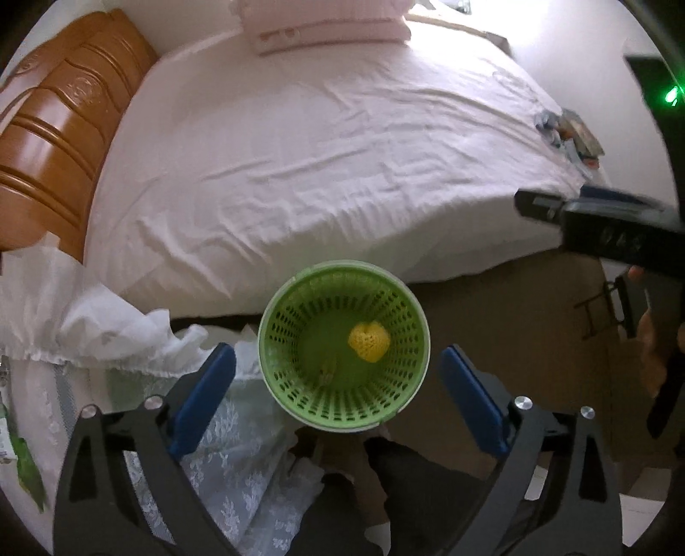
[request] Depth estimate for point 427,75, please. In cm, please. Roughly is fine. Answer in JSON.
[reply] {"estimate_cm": 65}
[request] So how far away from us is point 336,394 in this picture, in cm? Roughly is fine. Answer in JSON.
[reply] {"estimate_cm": 54}
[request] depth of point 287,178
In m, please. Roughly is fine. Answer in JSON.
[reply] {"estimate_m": 0.50}
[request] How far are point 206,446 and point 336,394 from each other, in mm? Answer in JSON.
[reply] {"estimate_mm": 323}
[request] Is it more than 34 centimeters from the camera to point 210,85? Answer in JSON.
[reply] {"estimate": true}
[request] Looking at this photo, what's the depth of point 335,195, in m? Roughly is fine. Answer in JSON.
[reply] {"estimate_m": 0.48}
